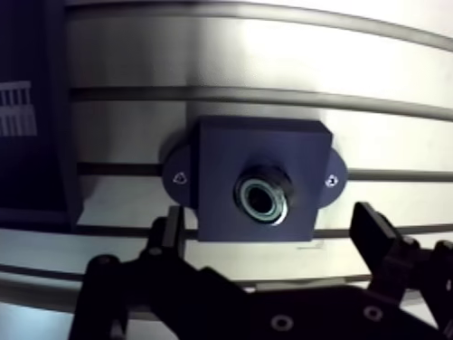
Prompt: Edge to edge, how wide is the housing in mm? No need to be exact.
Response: 78 millimeters, roughly.

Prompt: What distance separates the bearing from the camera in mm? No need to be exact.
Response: It's roughly 195 millimeters from the lens.

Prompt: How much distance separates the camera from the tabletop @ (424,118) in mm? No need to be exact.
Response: 207 millimeters.

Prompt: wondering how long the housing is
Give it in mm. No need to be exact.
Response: 119 millimeters, roughly.

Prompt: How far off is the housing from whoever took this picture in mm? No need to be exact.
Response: I'd estimate 188 millimeters.

